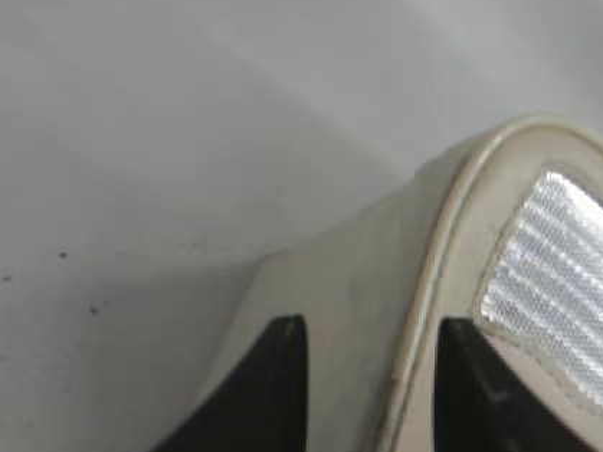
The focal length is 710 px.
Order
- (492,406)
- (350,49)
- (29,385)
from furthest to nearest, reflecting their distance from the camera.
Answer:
(350,49)
(29,385)
(492,406)

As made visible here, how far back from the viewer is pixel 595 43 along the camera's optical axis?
1.287 feet

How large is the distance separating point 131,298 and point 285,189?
0.263ft

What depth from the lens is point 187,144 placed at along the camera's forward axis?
0.312 m

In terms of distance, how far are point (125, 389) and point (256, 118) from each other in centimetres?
12.6

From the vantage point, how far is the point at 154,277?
0.975 feet

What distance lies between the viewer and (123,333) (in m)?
0.290

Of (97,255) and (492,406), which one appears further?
(97,255)

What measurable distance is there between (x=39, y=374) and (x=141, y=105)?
115 mm

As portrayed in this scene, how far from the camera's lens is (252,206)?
0.314 meters

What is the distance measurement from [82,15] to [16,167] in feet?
0.238

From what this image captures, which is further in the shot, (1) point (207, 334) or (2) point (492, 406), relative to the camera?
(1) point (207, 334)

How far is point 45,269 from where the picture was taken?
0.942 feet

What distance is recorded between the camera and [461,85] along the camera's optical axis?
14.14 inches

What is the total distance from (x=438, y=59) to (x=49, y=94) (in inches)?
7.33

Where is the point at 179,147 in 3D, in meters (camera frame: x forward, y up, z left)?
(0.310, 0.034, 0.053)

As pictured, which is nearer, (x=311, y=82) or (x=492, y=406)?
(x=492, y=406)

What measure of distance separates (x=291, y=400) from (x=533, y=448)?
0.109 ft

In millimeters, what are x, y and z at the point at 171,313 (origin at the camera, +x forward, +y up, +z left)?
(297, -35, 52)

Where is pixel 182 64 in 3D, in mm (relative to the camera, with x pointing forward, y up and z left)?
(318, 73, 53)

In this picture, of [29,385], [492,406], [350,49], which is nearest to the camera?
[492,406]

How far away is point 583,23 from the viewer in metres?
0.393

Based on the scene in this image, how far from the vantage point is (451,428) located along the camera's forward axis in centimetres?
10.5
